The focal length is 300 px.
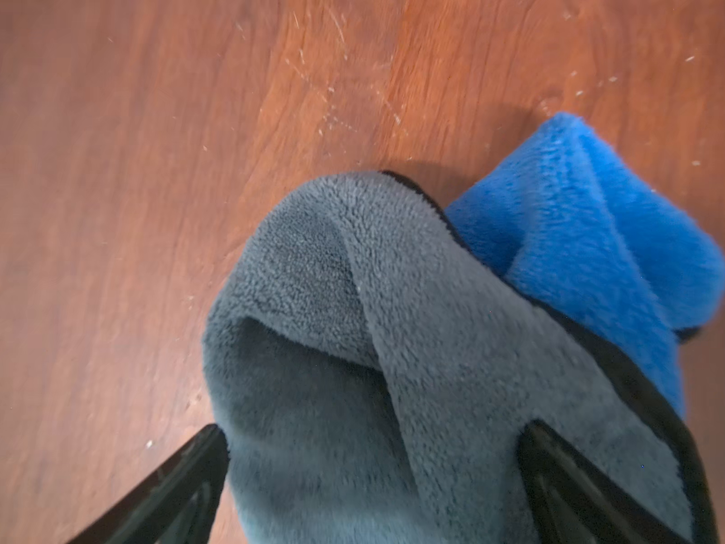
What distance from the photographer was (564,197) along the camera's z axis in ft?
0.319

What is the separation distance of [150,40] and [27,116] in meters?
0.070

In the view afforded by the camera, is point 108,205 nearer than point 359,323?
No

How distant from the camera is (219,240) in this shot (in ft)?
0.492

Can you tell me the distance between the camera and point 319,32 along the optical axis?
0.503 feet

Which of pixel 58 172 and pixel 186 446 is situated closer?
pixel 186 446

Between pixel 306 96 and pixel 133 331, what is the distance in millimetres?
133

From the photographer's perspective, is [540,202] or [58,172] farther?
[58,172]

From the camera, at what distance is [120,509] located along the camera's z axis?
0.209 ft

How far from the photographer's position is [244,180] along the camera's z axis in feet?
0.495

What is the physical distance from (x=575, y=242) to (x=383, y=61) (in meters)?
0.120

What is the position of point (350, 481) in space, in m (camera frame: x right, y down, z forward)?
(-0.004, 0.060, 0.095)

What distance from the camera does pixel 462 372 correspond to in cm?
8.5

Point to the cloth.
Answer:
(379,353)

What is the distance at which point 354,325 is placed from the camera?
0.092 meters

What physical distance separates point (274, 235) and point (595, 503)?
10.2 cm

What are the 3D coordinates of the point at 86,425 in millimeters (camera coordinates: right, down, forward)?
(-128, 67, 149)

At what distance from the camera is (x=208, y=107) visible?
0.154 metres
